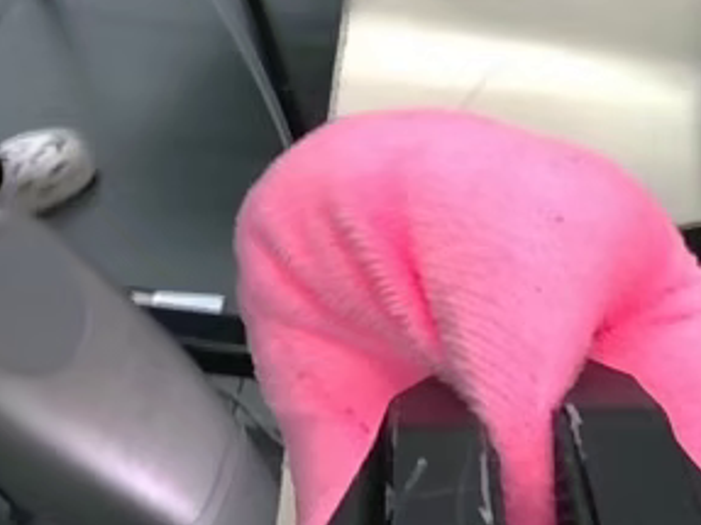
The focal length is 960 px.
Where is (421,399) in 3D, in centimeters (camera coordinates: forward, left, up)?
(8.4, -0.6, -1.2)

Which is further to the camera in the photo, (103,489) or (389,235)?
(103,489)

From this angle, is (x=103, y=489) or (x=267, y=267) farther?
(x=103, y=489)

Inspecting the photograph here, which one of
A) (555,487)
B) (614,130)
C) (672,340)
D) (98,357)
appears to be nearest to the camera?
(555,487)

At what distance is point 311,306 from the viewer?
100 mm

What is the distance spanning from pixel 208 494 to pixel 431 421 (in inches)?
15.28

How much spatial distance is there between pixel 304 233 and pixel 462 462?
34 millimetres

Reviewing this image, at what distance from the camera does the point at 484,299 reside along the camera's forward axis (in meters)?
0.09

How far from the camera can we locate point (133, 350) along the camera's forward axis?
1.378ft

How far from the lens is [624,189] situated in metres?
0.10

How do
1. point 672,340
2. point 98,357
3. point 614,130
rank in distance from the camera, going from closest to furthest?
point 672,340 < point 614,130 < point 98,357

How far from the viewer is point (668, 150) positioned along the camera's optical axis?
0.852ft

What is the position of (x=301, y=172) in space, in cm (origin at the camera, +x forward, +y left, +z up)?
(10.1, 0.5, 0.9)

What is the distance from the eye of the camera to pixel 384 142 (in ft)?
0.32

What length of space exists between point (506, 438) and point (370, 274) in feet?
0.07

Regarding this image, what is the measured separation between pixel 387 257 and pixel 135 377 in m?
0.34

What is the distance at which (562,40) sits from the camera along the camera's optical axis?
0.944ft

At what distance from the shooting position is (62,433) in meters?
0.39

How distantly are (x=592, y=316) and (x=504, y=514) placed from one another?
0.86 inches

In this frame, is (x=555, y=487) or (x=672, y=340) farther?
(x=672, y=340)

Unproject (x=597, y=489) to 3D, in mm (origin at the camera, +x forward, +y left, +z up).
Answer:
(68, -18, -16)

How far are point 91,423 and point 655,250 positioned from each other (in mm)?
335

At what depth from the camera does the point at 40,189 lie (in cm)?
117.5
